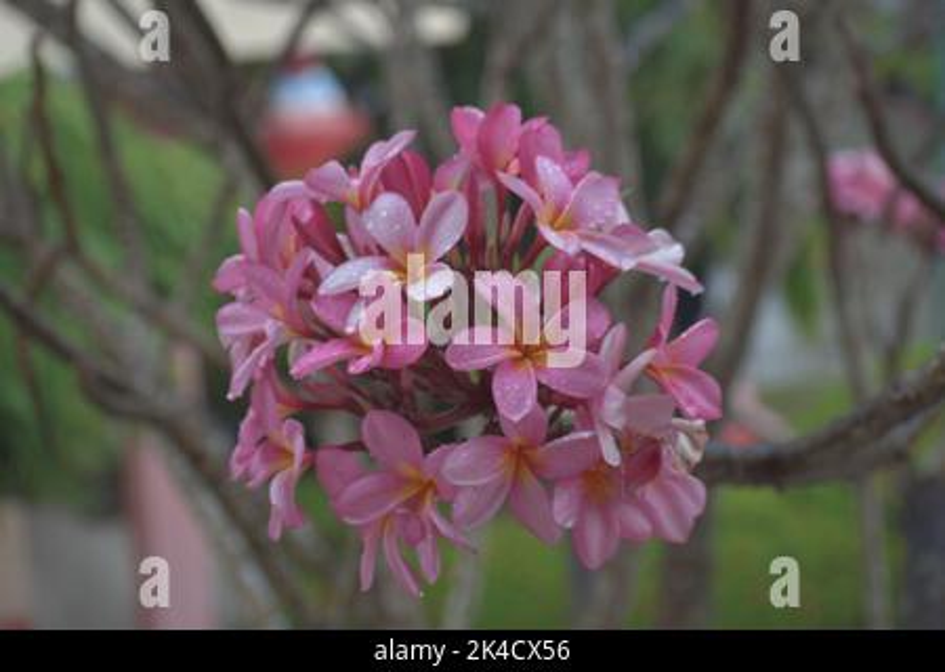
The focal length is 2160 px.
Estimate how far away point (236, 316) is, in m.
0.99
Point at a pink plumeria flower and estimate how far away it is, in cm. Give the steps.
Position in the image: (400, 498)
Edges: (387, 412), (414, 593)
Span in pixels = √((414 − 387)² + (593 − 412)²) = 183 px
Actual span ≈ 7.9 cm
Depth = focal length × actual span / span in pixels = 2160 × 7.9 / 183 = 93.2 cm
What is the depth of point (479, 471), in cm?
91.2
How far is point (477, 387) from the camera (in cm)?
96.1
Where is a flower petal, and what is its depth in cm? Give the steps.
Position in the image: (353, 274)
Edges: (320, 290), (389, 259)
Span in pixels = √((389 − 320)² + (290 − 259)²) = 76 px
Actual span ≈ 3.2 cm
Depth = focal length × actual span / span in pixels = 2160 × 3.2 / 76 = 90.9 cm
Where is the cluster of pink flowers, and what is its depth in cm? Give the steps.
Position in the image: (471, 379)
Edges: (232, 257), (702, 446)
Span in pixels = √((702 − 232)² + (446 − 257)²) = 507 px
Actual span ≈ 22.1 cm
Depth = focal length × actual span / span in pixels = 2160 × 22.1 / 507 = 94.2 cm
